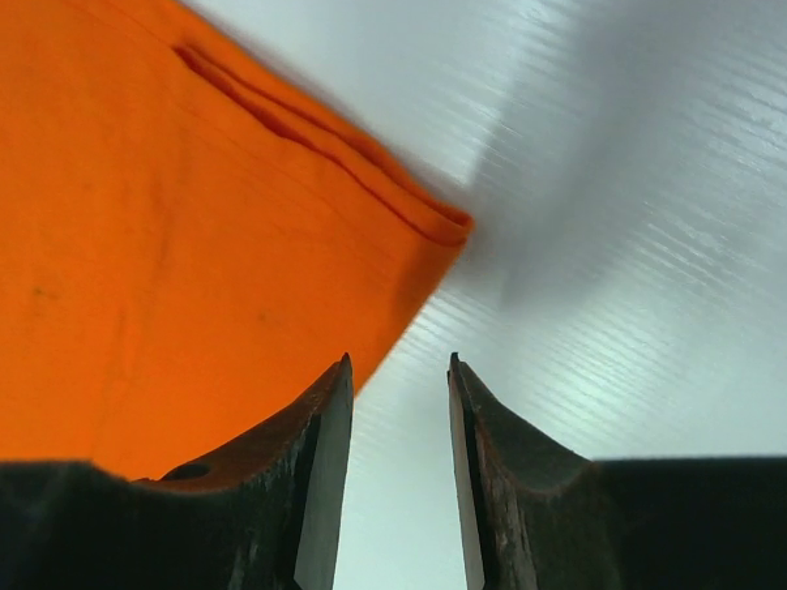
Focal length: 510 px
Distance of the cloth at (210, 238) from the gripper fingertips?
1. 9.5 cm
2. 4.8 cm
1
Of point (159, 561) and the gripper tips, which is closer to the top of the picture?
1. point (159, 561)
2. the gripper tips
2
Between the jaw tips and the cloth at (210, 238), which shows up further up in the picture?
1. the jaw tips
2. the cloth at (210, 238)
2
